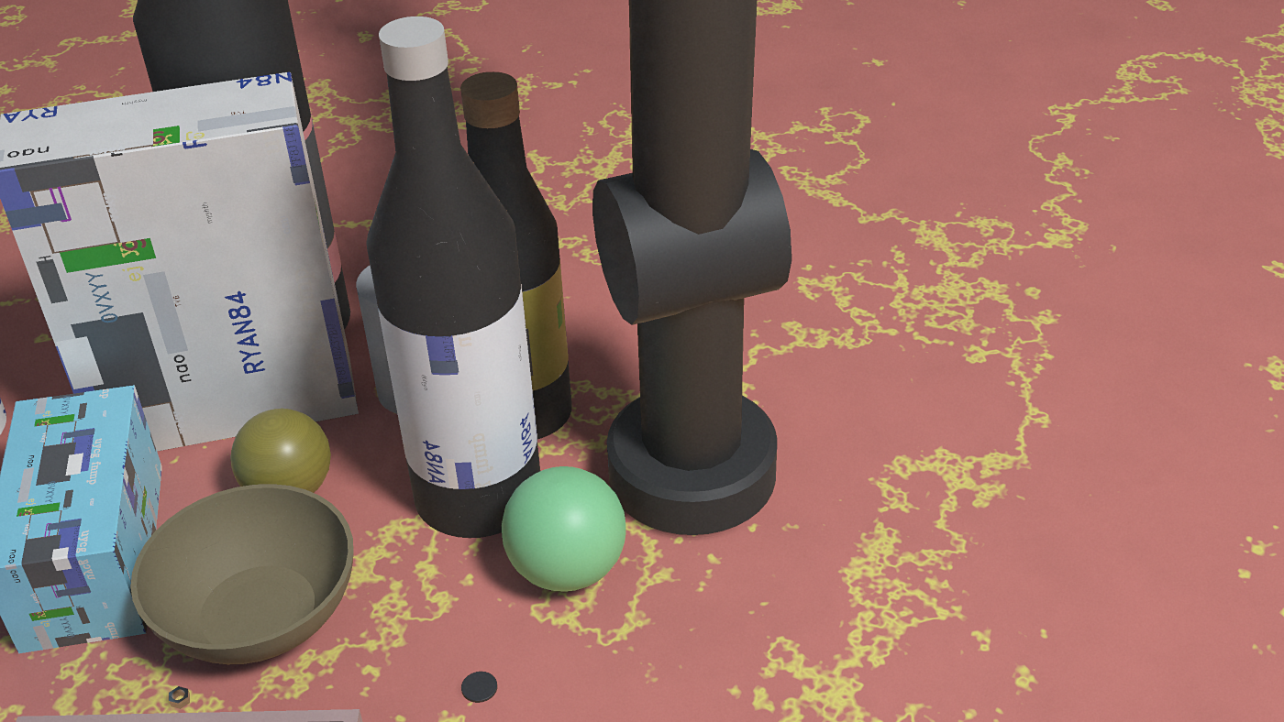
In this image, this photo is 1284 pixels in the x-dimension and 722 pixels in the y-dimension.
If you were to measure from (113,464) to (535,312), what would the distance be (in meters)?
0.246

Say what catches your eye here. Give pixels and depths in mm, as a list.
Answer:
- box (182, 253): 821 mm
- bottle (448, 301): 731 mm

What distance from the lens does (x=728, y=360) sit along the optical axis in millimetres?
787

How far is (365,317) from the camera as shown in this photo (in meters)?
0.885

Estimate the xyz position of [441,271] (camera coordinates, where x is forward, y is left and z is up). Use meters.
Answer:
(0.721, 0.098, 0.044)

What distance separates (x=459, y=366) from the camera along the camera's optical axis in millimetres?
759

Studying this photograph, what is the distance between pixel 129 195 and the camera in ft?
2.594

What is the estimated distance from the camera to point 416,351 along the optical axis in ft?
2.477

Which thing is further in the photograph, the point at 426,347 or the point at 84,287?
the point at 84,287

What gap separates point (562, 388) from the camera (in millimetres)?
896

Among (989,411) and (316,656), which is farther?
(989,411)

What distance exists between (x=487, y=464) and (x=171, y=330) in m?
0.207

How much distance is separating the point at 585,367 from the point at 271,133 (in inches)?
10.41

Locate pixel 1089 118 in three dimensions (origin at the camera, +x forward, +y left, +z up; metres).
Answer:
(1.168, -0.356, 0.193)

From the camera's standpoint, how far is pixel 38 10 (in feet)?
4.484

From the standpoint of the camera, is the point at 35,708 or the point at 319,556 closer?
the point at 35,708

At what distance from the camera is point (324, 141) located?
117.6 centimetres

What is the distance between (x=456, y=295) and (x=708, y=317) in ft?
0.428
